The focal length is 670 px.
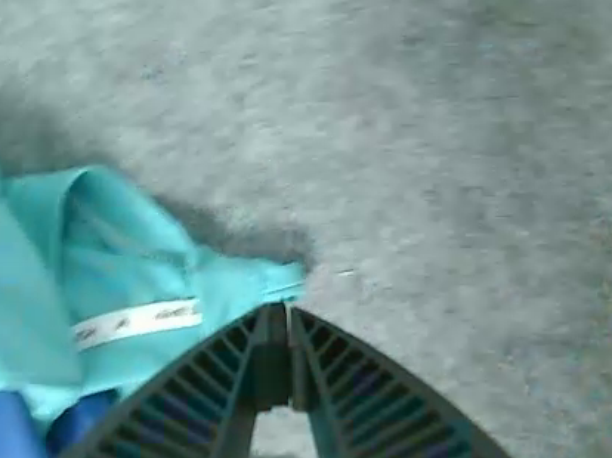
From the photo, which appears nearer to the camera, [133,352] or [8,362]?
[8,362]

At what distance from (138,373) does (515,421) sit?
0.146 metres

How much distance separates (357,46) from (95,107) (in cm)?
10.8

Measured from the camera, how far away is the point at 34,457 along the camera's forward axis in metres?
0.218

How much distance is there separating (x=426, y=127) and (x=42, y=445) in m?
0.176

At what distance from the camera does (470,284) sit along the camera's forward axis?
0.858ft

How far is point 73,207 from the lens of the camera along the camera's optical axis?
0.269 metres

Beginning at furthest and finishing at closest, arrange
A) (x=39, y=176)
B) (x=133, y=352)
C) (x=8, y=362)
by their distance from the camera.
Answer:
(x=39, y=176) > (x=133, y=352) > (x=8, y=362)

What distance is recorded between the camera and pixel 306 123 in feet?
0.867

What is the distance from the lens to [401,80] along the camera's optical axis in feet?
0.851

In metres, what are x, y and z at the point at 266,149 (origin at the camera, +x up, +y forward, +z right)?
(0.032, 0.266, -0.016)

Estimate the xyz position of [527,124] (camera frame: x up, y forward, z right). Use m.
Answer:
(0.040, 0.255, 0.086)

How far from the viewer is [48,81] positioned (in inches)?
10.80

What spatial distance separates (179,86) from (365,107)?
0.247 ft

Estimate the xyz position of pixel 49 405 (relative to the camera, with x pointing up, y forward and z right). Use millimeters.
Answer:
(-55, 215, -81)

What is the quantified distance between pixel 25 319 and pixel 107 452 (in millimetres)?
131

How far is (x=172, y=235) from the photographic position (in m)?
0.261

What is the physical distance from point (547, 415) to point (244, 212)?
144mm

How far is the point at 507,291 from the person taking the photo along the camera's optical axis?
0.853 ft

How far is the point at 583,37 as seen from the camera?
9.88 inches

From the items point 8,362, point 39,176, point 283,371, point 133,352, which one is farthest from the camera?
point 39,176

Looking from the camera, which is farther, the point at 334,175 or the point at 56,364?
the point at 334,175

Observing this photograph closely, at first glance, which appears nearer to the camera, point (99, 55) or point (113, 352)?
point (113, 352)
